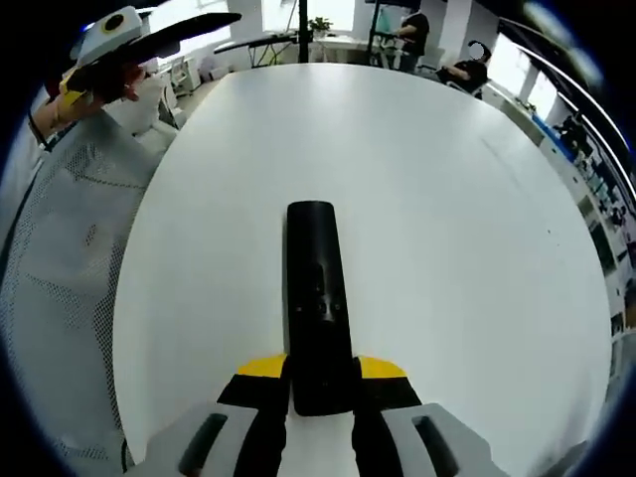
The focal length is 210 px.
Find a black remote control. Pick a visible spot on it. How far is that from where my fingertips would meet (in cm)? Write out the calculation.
Where the fingertips would meet: pixel (336, 341), depth: about 12.8 cm
Black remote control: pixel (321, 357), depth: about 10.7 cm
Ahead = object depth - fingertip depth = 10.7 - 12.8 = -2.1 cm
Right of the fingertips: about -1.0 cm
Down from the fingertips: about 0.1 cm
Total distance = sqrt(ahead^2 + right^2 + down^2) = sqrt((-2.1)^2 + (-1.0)^2 + 0.1^2) = 2.3 cm
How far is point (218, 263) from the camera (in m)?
0.153
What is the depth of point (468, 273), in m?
0.155
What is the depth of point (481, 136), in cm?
29.4
